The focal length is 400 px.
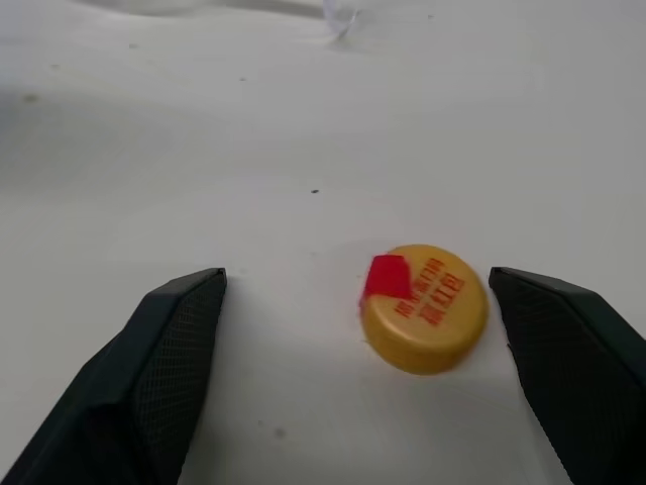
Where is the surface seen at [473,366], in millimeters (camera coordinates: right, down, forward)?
(39, 31, 99)

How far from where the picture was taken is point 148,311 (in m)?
0.070

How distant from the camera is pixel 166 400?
0.065m

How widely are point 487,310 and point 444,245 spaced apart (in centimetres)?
2.6

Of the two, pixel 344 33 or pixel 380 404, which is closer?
pixel 380 404

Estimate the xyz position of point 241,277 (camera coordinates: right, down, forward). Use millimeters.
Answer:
(-21, 9, 111)

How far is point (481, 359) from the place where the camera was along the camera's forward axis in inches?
3.95

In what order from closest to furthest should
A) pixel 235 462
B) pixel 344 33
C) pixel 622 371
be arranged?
pixel 622 371 < pixel 235 462 < pixel 344 33

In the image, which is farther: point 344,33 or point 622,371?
point 344,33

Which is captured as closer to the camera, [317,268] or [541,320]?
[541,320]

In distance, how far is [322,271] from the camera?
0.113 m

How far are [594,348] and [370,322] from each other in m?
0.046

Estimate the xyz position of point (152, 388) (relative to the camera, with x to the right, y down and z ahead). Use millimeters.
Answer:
(-26, 23, 62)

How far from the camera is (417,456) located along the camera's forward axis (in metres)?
0.088

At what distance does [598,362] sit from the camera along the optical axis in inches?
2.53

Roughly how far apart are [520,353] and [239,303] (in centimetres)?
6.8

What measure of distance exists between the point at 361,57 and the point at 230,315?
14.4cm

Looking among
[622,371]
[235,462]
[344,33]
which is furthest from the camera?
[344,33]

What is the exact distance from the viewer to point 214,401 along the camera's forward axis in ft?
0.302

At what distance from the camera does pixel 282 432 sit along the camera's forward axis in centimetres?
8.9

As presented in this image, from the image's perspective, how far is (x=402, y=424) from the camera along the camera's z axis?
0.301 ft

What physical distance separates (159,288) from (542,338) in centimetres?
7.7

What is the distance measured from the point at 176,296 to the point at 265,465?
43 millimetres
